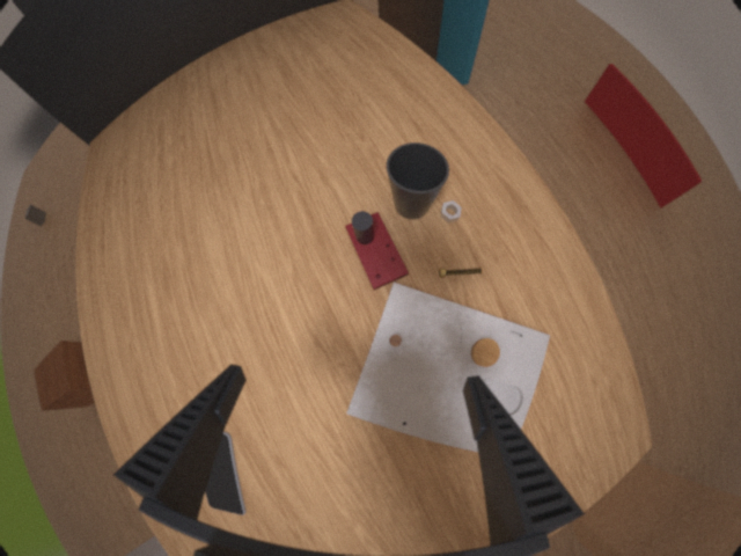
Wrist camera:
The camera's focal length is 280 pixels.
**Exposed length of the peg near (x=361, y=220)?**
0.05 m

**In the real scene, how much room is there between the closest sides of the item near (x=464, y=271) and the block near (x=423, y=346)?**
0.03 m

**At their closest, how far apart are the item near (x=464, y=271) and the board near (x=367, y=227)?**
0.04 m

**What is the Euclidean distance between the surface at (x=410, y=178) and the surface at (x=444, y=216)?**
0.07 m

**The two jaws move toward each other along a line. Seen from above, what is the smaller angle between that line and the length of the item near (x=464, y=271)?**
4°

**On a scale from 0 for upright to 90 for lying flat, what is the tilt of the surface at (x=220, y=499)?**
90°

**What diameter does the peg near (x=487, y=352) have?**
0.03 m

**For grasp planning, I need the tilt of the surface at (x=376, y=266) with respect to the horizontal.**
0°

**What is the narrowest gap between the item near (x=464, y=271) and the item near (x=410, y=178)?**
0.07 m

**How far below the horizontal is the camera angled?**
77°

